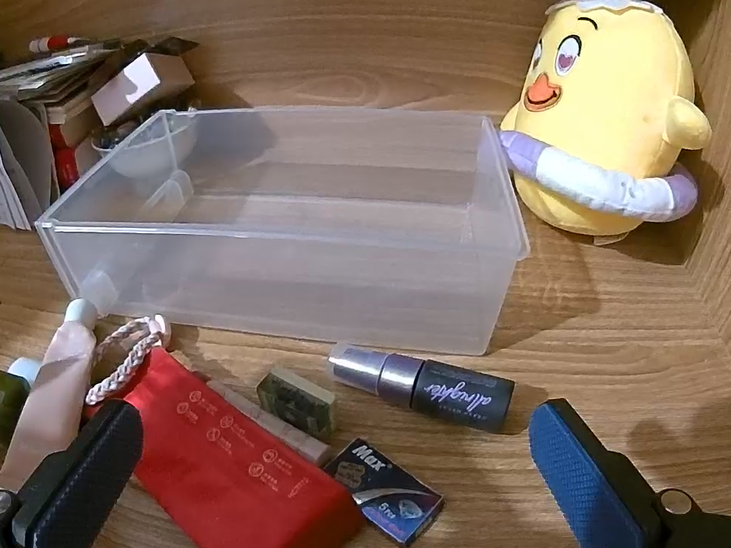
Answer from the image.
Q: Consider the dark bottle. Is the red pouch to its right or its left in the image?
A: left
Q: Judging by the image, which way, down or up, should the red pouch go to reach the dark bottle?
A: up
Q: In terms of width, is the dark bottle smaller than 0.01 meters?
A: no
